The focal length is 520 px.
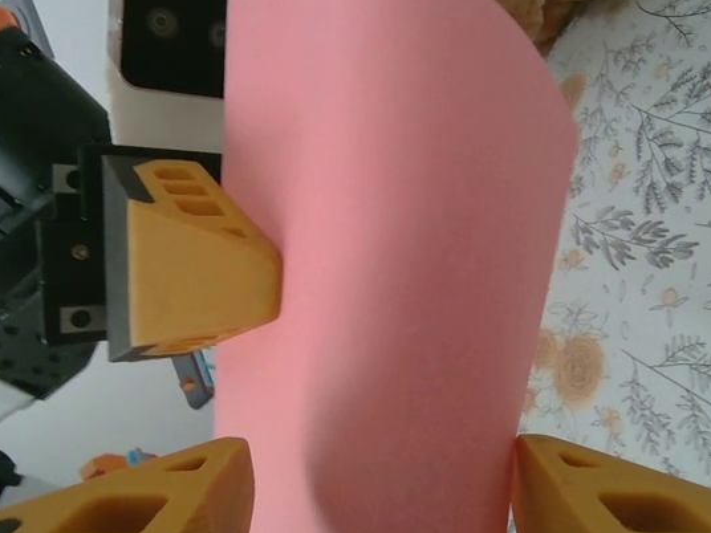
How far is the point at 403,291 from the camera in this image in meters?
0.089

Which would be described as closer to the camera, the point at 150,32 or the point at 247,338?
the point at 247,338

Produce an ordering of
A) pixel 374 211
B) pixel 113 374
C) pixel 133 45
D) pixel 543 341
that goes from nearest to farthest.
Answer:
1. pixel 374 211
2. pixel 133 45
3. pixel 543 341
4. pixel 113 374

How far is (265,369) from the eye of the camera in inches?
4.87

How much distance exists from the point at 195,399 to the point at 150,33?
2.193 feet

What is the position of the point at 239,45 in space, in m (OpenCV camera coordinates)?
(-0.028, -0.054, 0.130)

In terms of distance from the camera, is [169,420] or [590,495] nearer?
[590,495]

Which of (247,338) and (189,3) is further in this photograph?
(189,3)

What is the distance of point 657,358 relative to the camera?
26.9cm

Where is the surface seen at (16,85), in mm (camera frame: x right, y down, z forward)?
(-131, -70, 207)

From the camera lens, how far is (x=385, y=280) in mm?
90

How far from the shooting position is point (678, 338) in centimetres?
26.0

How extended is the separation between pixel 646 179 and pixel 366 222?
283 mm

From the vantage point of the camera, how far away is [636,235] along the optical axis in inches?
12.03

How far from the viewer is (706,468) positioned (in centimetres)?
22.9

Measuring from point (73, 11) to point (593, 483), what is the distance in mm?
730

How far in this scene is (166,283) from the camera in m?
0.118

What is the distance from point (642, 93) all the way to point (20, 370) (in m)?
0.393

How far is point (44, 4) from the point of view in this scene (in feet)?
2.016

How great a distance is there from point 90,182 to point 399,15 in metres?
0.117

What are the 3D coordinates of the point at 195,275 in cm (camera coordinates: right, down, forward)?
(-3.5, 0.2, 11.6)

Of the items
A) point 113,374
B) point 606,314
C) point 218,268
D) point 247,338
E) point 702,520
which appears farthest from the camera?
point 113,374

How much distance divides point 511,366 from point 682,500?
0.110 ft
